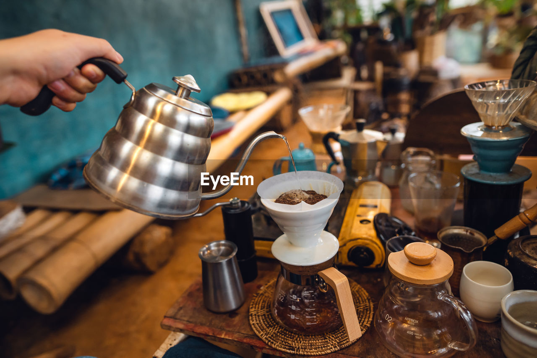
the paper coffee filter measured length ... 12 cm
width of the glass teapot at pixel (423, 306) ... 15 cm
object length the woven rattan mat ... 17 cm
